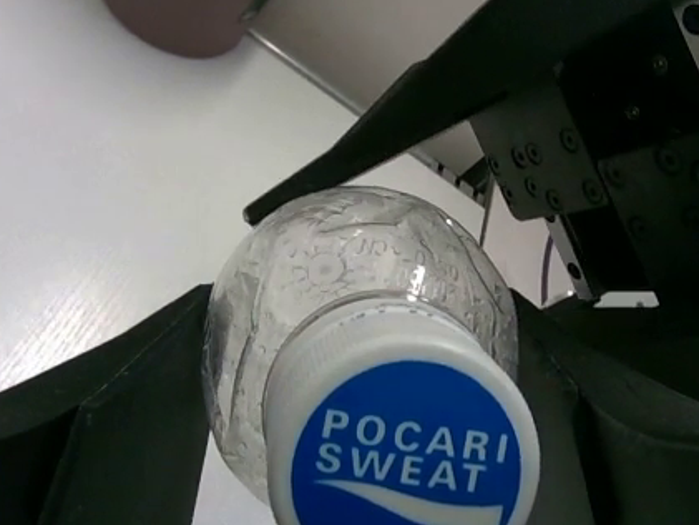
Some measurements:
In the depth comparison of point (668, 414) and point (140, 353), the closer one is point (668, 414).
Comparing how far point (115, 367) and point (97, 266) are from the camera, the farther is point (97, 266).
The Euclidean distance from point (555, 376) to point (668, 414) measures 0.020m.
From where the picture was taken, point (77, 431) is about 0.081m away.
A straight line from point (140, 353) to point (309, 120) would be 0.622m long.
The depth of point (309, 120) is 0.702m.
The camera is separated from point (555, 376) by 0.092m.
